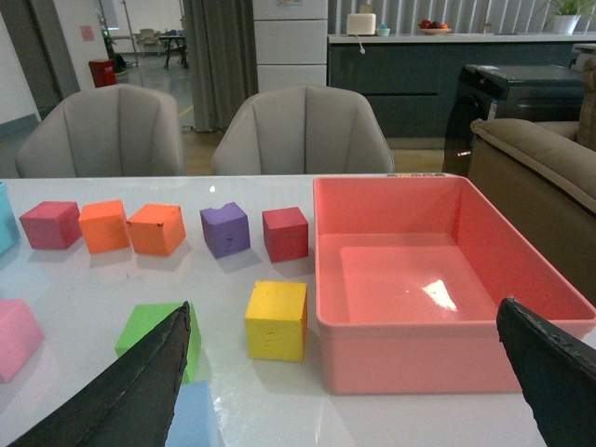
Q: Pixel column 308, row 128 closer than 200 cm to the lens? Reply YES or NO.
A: YES
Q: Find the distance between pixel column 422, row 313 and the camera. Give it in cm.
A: 46.9 cm
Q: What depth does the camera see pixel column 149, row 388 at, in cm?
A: 7.7 cm
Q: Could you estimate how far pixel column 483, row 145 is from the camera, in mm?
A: 1629 mm
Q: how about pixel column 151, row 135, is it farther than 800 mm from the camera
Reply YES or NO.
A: YES
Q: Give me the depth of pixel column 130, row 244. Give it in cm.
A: 61.9 cm
